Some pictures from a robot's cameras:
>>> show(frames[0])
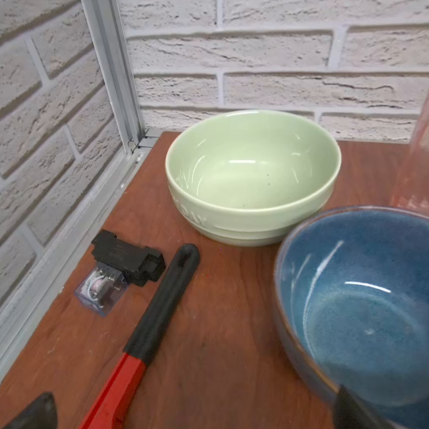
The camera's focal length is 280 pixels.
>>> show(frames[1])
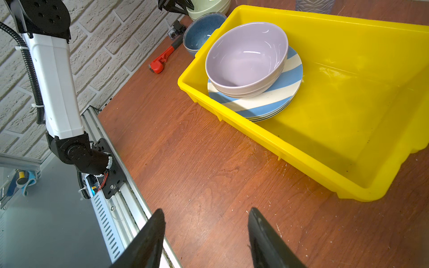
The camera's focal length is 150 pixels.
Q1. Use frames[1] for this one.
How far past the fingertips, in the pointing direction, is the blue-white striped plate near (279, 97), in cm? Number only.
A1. 22.8

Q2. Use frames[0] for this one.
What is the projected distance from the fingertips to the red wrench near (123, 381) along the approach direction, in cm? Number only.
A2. 7.3

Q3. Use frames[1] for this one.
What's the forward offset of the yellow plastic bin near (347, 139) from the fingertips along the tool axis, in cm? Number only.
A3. 16.8

